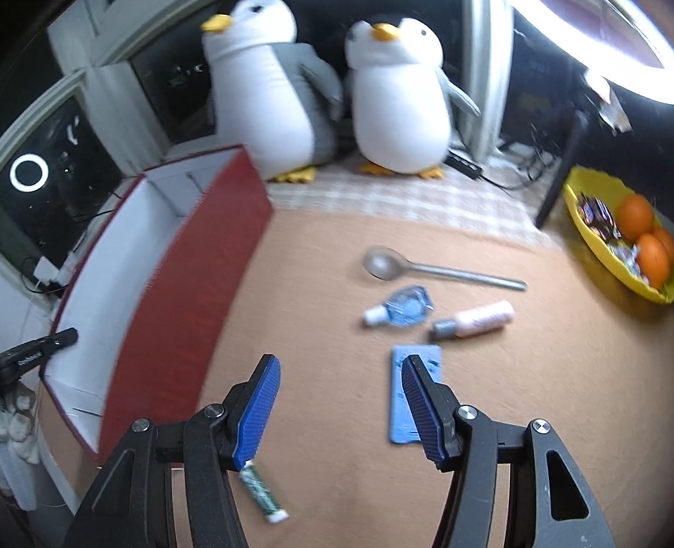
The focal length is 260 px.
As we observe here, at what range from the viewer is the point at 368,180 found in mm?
328

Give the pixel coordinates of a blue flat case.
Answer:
(404, 406)

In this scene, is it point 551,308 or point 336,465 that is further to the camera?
point 551,308

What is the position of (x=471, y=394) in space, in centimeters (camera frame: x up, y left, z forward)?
(-9.4, -10.6, 17.4)

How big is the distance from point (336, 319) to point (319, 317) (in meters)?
0.015

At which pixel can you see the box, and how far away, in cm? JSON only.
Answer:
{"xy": [197, 272], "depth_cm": 20.0}

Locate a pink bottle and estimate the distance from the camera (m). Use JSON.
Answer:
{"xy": [476, 321], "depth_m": 0.187}

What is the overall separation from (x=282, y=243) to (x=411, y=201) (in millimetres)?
157

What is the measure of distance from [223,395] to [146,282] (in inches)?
8.32

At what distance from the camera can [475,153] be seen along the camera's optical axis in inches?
12.61

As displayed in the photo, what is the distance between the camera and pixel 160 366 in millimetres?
159

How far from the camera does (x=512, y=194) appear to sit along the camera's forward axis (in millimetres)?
283

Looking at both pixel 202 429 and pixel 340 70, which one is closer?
pixel 202 429

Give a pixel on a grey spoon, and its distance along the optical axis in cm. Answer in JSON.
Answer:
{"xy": [441, 271], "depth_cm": 23.5}

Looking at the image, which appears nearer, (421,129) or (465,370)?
(465,370)

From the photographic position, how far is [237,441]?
0.062 meters

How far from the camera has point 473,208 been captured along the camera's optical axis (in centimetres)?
27.7

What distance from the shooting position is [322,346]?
217 millimetres

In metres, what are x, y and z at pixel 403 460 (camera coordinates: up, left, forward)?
(-0.137, -0.050, 0.156)

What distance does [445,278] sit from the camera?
0.763 feet

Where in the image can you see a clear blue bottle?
[401,311]

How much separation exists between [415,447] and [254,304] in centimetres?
19.4

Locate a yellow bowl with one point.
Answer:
(603, 247)
